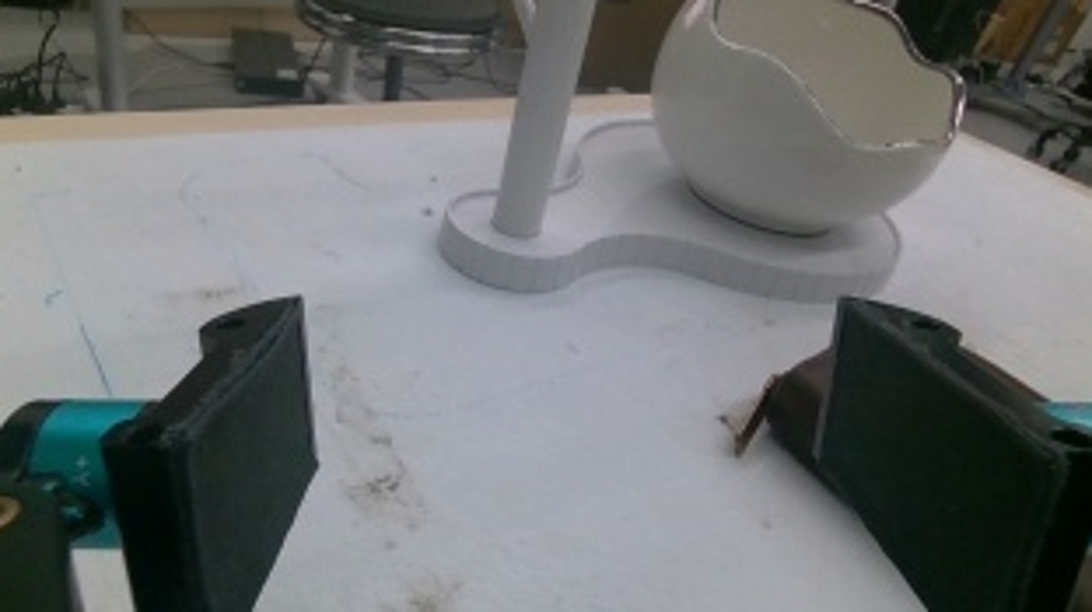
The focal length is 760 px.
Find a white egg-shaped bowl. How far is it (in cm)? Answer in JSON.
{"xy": [806, 110], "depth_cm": 29.3}
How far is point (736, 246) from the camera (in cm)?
33.2
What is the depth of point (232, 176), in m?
0.325
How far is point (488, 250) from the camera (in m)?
0.290
